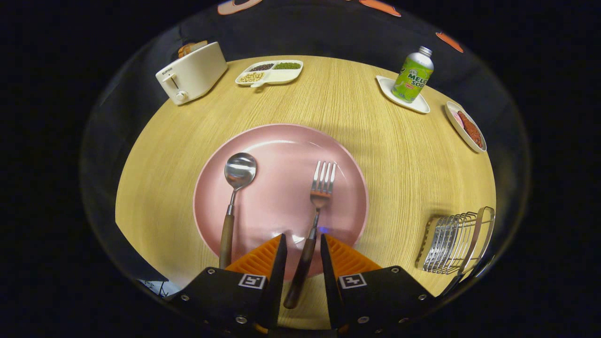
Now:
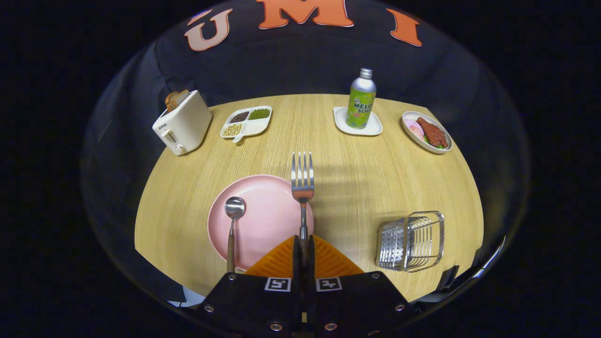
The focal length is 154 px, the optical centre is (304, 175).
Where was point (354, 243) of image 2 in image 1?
[403, 236]
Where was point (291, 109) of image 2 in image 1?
[326, 67]
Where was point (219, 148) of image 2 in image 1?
[231, 95]
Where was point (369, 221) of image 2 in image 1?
[420, 211]
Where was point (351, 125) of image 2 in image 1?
[399, 96]
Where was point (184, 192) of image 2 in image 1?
[174, 147]
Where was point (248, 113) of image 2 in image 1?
[272, 65]
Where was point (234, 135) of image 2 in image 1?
[252, 81]
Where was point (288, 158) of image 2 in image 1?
[324, 113]
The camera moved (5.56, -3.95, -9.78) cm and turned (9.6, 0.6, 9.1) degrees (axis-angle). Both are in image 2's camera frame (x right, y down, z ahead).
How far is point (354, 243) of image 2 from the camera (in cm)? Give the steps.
In image 1: (403, 236)
Lens distortion: too large to triangulate
Depth ≈ 24.1 cm
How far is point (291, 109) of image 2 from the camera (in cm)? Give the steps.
In image 1: (326, 67)
Lens distortion: too large to triangulate
Depth ≈ 49.4 cm
